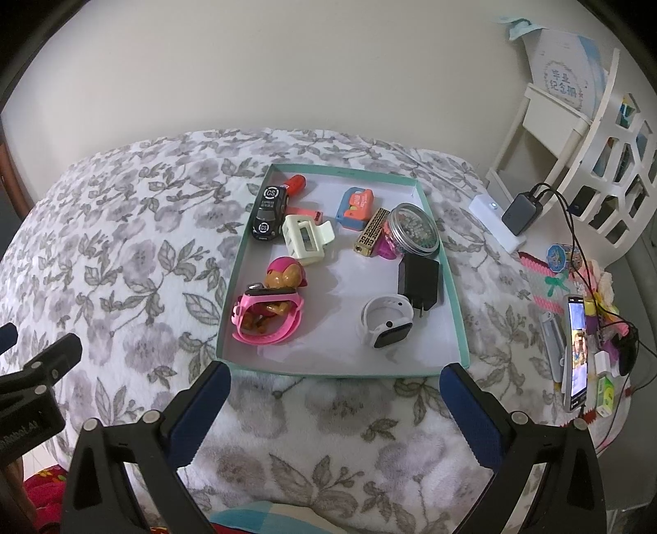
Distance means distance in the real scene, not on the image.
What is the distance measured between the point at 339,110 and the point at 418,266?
1.393ft

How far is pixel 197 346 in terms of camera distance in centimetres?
22.0

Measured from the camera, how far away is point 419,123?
0.46m

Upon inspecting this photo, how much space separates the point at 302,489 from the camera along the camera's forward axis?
0.16 metres

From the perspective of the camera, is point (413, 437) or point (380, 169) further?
point (380, 169)

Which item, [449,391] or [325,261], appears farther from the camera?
[325,261]

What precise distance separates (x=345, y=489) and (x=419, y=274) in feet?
0.73

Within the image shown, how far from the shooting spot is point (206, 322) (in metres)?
0.23

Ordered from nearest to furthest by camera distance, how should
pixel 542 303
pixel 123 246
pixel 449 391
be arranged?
1. pixel 449 391
2. pixel 123 246
3. pixel 542 303

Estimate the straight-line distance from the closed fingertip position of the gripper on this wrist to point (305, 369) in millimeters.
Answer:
103

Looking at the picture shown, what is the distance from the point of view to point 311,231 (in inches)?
10.64

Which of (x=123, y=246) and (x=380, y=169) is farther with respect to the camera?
(x=380, y=169)

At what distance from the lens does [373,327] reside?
0.819 ft

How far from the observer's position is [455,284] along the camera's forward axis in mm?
295

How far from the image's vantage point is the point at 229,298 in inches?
8.92

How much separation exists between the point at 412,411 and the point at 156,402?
9.70 inches

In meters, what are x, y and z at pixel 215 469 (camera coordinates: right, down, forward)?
(-0.101, 0.156, 0.160)

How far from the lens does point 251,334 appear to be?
8.66 inches

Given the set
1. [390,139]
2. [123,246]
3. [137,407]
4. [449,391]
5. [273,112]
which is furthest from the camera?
[390,139]

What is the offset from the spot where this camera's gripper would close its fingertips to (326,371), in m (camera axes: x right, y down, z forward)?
(-0.007, 0.039, 0.094)

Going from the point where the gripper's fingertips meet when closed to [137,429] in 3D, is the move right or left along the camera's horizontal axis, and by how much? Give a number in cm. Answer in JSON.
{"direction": "left", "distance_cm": 6.3}

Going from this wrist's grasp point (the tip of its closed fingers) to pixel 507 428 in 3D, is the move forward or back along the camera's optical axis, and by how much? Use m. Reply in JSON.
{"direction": "back", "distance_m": 0.072}

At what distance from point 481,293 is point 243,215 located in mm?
336

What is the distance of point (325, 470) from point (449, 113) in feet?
2.19

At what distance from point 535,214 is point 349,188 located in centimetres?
29.9

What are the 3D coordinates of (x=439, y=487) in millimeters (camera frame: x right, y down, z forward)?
(101, 187, 168)

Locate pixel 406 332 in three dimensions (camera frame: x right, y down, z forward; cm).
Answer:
(6.8, 4.0, 22.8)
